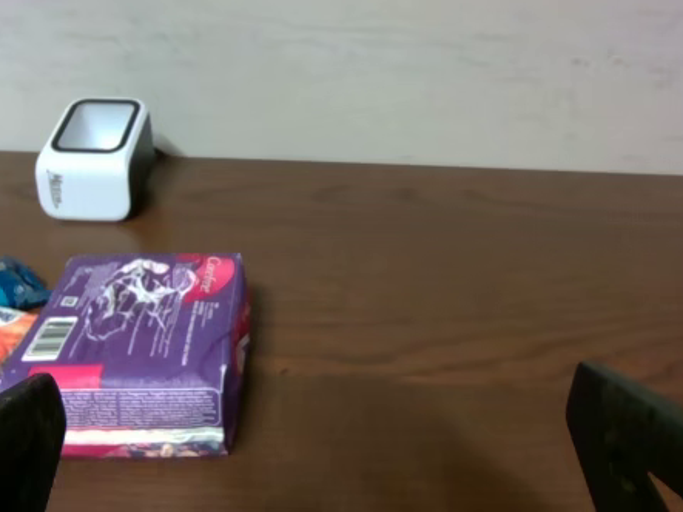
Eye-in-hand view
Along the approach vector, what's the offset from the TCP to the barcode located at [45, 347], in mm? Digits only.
137

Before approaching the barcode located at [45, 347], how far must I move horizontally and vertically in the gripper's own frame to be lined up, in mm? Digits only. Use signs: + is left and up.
+137, -91

